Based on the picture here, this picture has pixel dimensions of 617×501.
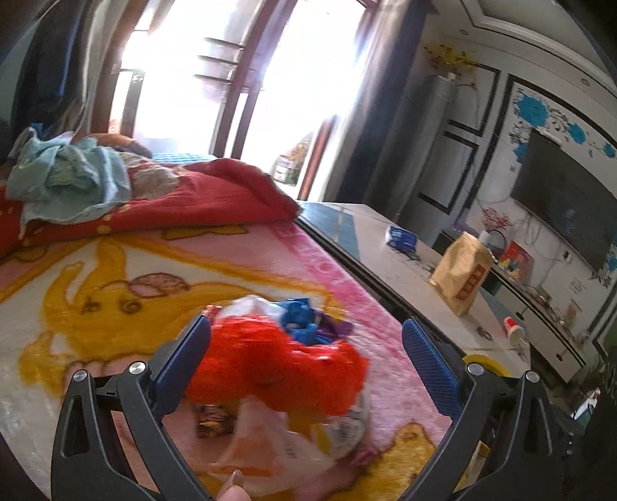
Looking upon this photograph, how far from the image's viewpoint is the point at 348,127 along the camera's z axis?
1.60 m

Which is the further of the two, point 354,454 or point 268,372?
point 354,454

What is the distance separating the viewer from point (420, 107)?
1.74 meters

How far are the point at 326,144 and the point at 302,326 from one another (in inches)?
73.69

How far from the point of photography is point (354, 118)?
5.110 ft

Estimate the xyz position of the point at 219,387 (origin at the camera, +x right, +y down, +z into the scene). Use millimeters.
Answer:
(-54, 82, 121)

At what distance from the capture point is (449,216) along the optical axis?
2.06 m

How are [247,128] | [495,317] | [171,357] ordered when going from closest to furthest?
[171,357], [495,317], [247,128]

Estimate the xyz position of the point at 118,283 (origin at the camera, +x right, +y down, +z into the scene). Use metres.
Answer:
(-0.240, 0.038, 0.228)

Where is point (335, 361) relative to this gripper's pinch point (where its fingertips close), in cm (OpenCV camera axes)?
(2.0, 4.3, 2.6)

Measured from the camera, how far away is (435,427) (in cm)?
19.6

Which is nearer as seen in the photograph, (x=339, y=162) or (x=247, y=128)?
(x=247, y=128)

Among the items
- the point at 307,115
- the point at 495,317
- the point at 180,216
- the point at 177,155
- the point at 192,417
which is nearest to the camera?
the point at 192,417

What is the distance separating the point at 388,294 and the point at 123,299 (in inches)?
27.62

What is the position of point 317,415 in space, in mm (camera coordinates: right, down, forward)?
(8, 129, 156)

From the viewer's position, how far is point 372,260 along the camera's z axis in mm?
849

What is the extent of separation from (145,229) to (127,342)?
0.22m

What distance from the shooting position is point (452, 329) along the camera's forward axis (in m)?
0.62

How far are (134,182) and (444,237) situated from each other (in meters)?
2.04

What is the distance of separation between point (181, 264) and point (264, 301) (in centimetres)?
18.8

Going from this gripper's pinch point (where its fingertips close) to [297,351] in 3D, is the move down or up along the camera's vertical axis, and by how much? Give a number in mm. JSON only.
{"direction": "down", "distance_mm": 30}

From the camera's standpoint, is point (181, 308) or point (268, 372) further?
point (181, 308)

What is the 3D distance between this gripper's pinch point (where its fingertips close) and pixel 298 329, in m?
0.10

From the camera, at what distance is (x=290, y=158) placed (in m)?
2.83

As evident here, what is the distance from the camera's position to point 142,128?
100.4 centimetres

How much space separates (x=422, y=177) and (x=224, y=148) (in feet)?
6.31

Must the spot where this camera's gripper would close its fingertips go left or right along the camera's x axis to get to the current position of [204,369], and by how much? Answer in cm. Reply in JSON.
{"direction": "left", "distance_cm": 6.1}
